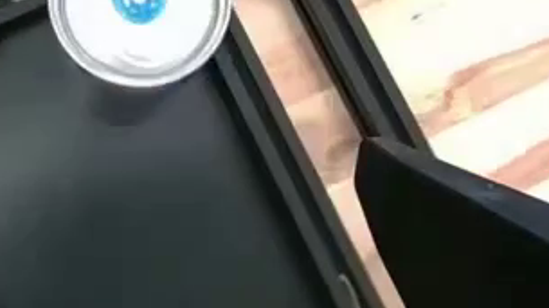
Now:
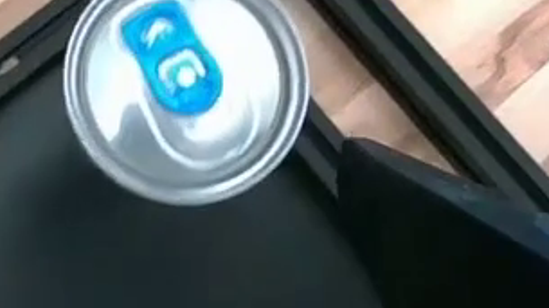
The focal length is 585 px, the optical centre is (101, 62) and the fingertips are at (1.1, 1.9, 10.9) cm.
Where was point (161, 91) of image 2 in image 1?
[119, 2]
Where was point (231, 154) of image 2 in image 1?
[162, 60]
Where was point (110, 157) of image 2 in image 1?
[72, 42]
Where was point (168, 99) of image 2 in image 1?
[122, 9]
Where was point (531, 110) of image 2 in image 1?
[464, 145]
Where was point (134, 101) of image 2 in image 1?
[98, 5]
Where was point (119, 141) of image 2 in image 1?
[81, 31]
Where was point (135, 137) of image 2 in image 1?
[93, 30]
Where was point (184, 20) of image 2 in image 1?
out of view
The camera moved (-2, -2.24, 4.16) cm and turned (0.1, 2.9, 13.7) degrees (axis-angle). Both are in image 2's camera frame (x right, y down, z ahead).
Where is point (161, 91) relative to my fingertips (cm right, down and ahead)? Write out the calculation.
Same point in image 1: (119, 2)
Lens distortion: small
Corrected for the turn = (119, 2) rotated by (-0.1, -2.9, -13.7) degrees = (75, 4)
Shift in y = 4 - 91 = -87 px
Pixels from centre = 4 - 62 = -58 px
Depth = (focal length × move down - pixels from centre × move ahead) / shift = (585 × (-2.24) - (-58) × 4.16) / (-87) = (-1310.4 - (-241.28)) / (-87) = -1069.12 / (-87) = 12.3 cm
Right of the camera = (x - centre x) × depth / focal length = (161 - 101) × 12.3 / 585 = 1.3 cm
Down from the camera = (y - centre y) × depth / focal length = (91 - 62) × 12.3 / 585 = 0.6 cm
Offset = (right, down, depth) - fingertips = (1.3, 0.6, 12.3) - (1.1, 1.9, 10.9) = (0.2, -1.3, 1.4) cm
Would the fingertips close on that exact spot? no
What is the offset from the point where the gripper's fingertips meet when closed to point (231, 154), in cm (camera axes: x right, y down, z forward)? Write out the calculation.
Same point in image 1: (162, 60)
Lens distortion: small
Corrected for the turn = (162, 60) rotated by (-0.1, -2.9, -13.7) degrees = (130, 50)
Shift in y = 50 - 154 = -104 px
Pixels from centre = 50 - 62 = -12 px
Depth = (focal length × move down - pixels from centre × move ahead) / shift = (585 × (-2.24) - (-12) × 4.16) / (-104) = (-1310.4 - (-49.92)) / (-104) = -1260.48 / (-104) = 12.1 cm
Right of the camera = (x - centre x) × depth / focal length = (231 - 101) × 12.1 / 585 = 2.7 cm
Down from the camera = (y - centre y) × depth / focal length = (154 - 62) × 12.1 / 585 = 1.9 cm
Offset = (right, down, depth) - fingertips = (2.7, 1.9, 12.1) - (1.1, 1.9, 10.9) = (1.6, 0.0, 1.2) cm
Would the fingertips close on that exact spot? maybe
